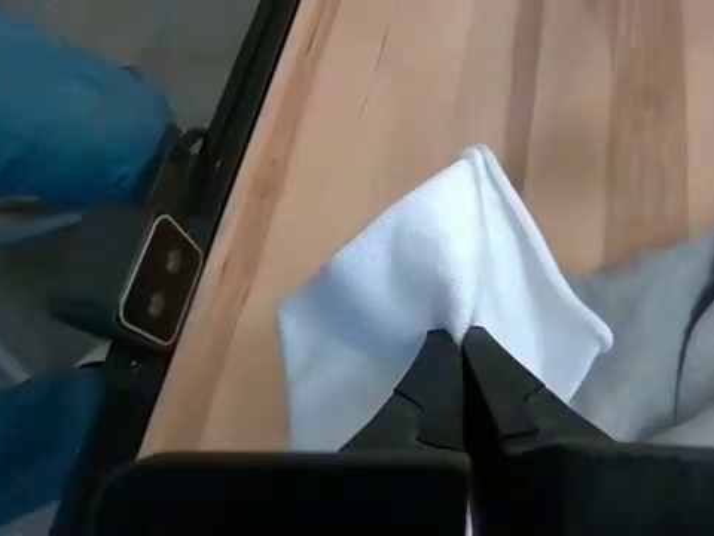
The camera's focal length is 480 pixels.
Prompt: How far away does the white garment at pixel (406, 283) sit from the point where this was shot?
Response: Estimated at 0.118 m.

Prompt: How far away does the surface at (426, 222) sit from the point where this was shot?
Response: Estimated at 0.117 m.

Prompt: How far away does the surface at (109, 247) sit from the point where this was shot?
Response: Estimated at 0.169 m.

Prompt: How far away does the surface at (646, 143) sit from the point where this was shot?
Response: Estimated at 0.252 m.

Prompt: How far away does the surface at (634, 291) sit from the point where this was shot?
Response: Estimated at 0.208 m.

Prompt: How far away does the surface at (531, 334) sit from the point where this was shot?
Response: Estimated at 0.135 m.

